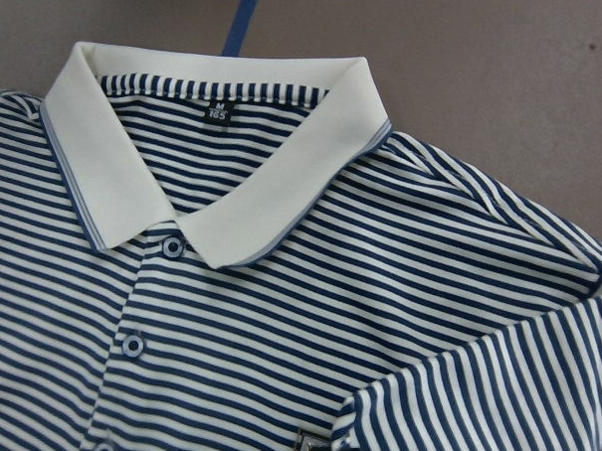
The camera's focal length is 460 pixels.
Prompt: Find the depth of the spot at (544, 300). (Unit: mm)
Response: approx. 207 millimeters

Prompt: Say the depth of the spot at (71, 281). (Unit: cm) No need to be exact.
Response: approx. 24 centimeters

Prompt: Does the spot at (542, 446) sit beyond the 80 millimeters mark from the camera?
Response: yes

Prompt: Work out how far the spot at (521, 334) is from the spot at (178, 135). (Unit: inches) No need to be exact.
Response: approx. 8 inches

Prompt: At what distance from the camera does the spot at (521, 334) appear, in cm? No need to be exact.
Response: approx. 19 centimeters

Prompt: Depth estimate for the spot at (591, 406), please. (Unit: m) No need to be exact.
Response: approx. 0.18 meters

